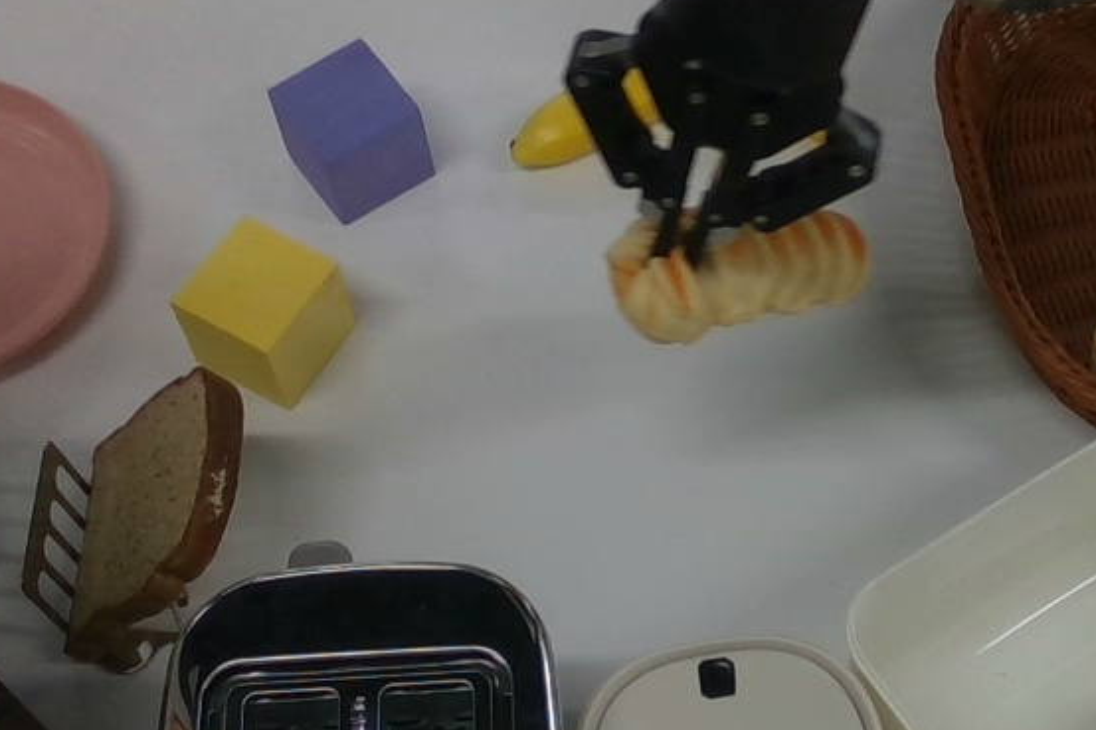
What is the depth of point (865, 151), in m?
0.692
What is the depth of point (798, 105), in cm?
67.5
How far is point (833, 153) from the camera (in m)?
0.698
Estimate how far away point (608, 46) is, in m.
0.678
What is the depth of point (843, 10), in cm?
62.5
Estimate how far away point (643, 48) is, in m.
0.667
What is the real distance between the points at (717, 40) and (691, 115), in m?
0.051
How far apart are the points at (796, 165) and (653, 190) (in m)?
0.059
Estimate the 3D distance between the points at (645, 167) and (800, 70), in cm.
10.0
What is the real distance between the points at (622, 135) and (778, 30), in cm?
9.9
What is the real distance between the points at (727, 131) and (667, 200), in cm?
4.4
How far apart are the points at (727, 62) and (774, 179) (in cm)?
9.8
